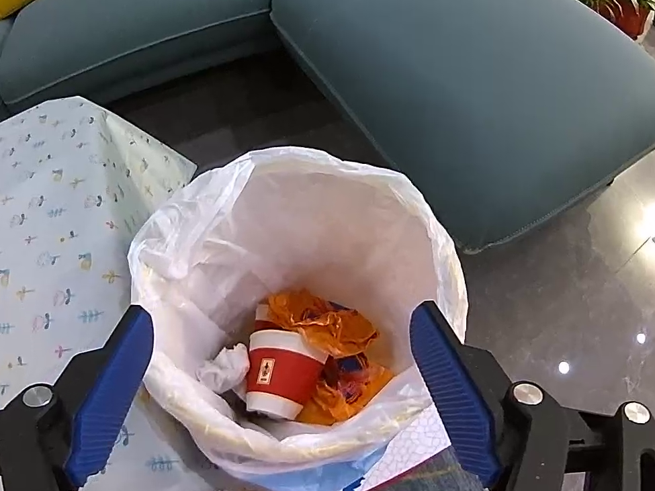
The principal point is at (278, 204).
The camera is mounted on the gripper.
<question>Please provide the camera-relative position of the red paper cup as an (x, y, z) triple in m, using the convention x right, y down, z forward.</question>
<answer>0.003, 0.157, 0.392</answer>
